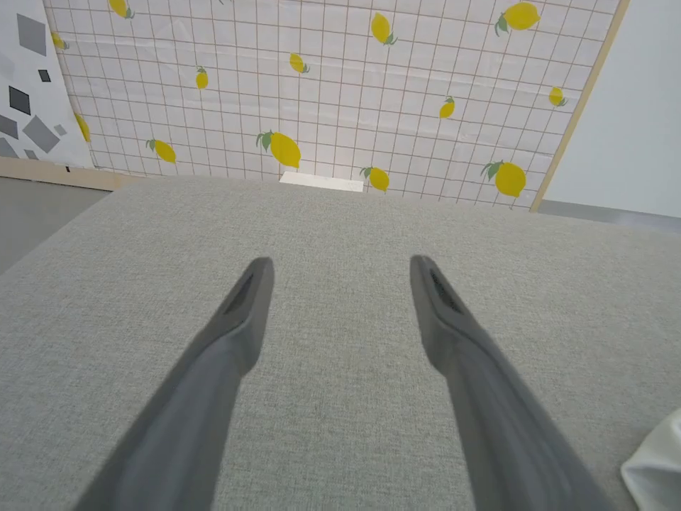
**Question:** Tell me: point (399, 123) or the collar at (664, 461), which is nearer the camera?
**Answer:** The collar at (664, 461).

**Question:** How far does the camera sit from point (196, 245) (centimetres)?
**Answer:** 31 cm.

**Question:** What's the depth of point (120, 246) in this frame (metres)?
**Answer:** 0.31 m.

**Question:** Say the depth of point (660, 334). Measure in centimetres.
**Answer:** 26 cm.

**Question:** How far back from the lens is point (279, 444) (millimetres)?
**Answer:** 179 mm.

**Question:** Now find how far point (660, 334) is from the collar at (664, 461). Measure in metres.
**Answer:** 0.12 m.

